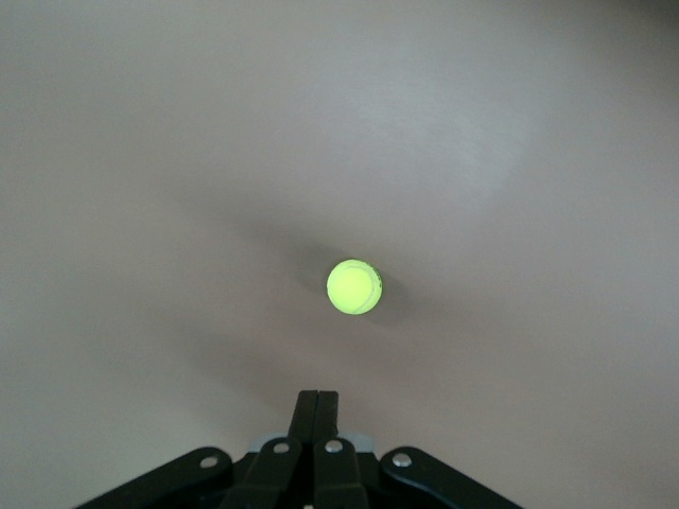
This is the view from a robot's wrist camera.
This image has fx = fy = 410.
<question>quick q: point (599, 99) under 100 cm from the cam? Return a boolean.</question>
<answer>true</answer>
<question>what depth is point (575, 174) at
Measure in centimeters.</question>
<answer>around 48.1 cm</answer>
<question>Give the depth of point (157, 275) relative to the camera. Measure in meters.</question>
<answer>around 0.555 m</answer>
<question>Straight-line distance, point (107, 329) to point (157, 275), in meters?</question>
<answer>around 0.115 m</answer>
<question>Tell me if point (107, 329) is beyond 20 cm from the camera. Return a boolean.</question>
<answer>true</answer>
